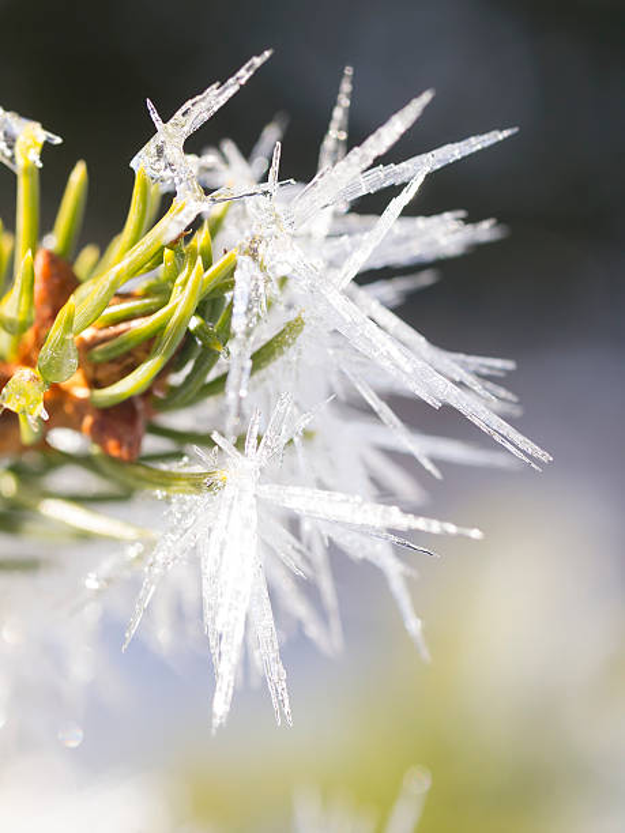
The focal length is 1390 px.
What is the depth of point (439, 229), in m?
0.114
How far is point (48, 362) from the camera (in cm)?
9.4
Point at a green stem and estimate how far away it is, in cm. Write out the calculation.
Pixel: (157, 351)
Endpoints: (109, 407), (202, 268)
Size in the image = sqrt((202 - 109)**2 + (407 - 268)**2) = 167 px
Real size ~ 1.2 cm
Distance = focal length * real size / size in the image = 1390 * 1.2 / 167 = 10.0 cm
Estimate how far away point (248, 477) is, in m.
0.096
